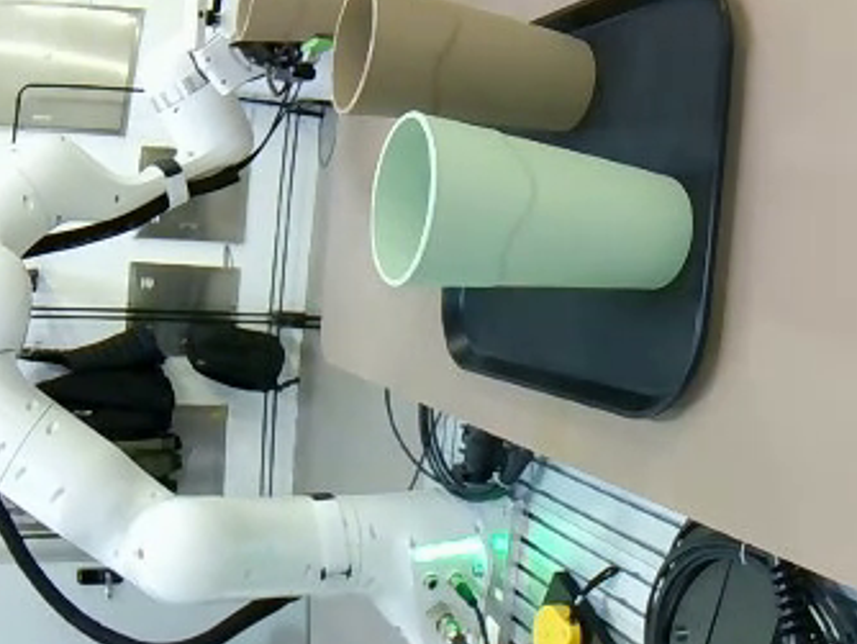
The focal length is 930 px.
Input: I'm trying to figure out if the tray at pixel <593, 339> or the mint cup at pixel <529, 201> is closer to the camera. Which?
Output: the mint cup
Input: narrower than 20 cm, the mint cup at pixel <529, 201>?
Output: yes
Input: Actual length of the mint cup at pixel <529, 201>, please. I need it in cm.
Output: approx. 17.6 cm
